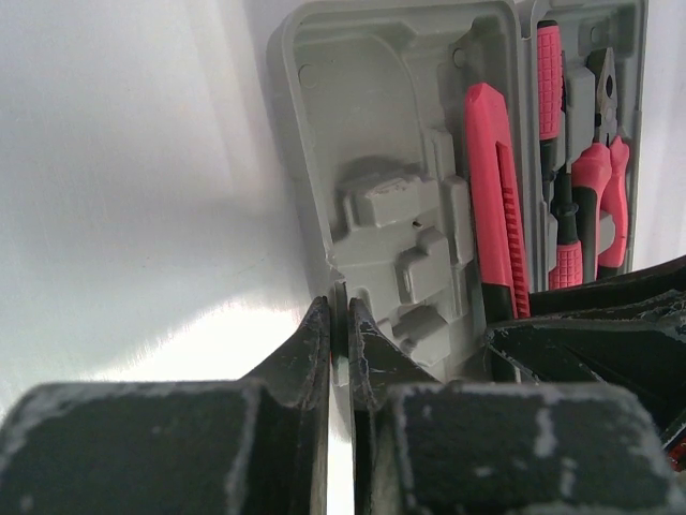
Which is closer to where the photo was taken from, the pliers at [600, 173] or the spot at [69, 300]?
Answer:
spot at [69, 300]
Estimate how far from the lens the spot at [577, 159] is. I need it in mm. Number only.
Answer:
245
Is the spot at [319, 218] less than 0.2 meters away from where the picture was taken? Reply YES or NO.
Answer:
YES
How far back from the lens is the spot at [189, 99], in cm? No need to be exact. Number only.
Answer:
14
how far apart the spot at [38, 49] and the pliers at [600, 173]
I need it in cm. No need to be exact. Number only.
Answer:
28
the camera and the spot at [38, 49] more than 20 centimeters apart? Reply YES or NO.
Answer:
NO
